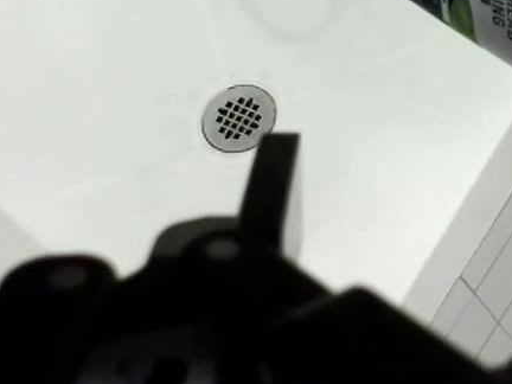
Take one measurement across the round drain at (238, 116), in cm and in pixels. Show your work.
Real size: about 11.8 cm
Endpoints: (210, 145), (265, 91)
Apparent size = sqrt((265 - 210)^2 + (145 - 91)^2) = 77 px
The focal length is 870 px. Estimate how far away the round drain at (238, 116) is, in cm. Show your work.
Distance from the camera = focal length * real size / apparent size = 870 * 11.8 / 77 = 133.3 cm
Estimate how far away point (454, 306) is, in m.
1.57
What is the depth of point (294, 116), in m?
1.39
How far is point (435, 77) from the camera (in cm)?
149.2
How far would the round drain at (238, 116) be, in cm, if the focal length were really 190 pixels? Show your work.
Distance from the camera = focal length * real size / apparent size = 190 * 11.8 / 77 = 29.1 cm
